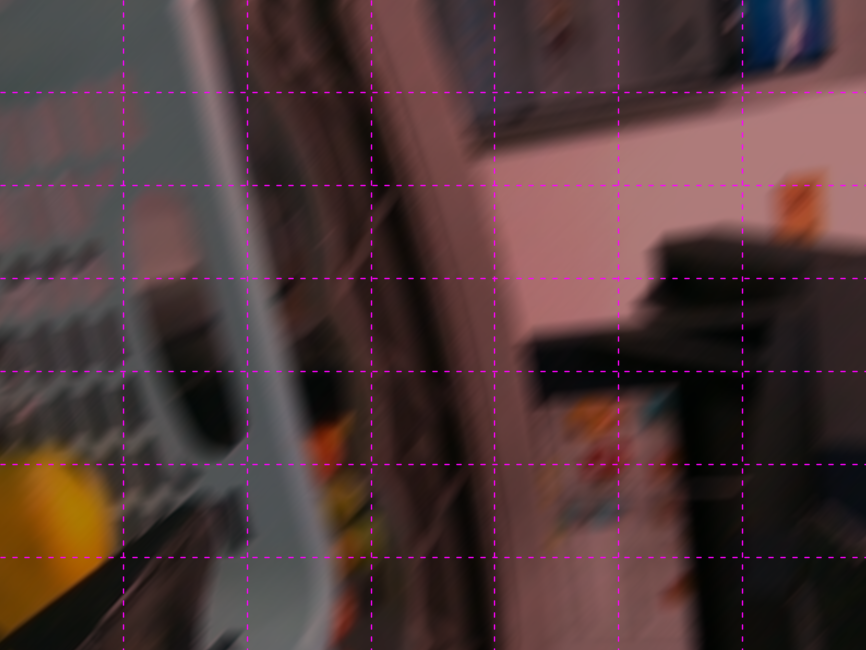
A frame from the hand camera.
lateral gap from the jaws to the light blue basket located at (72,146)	left by 5.9 in
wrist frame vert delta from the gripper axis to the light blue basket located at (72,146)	up by 0.2 in
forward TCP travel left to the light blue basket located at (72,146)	8.3 in
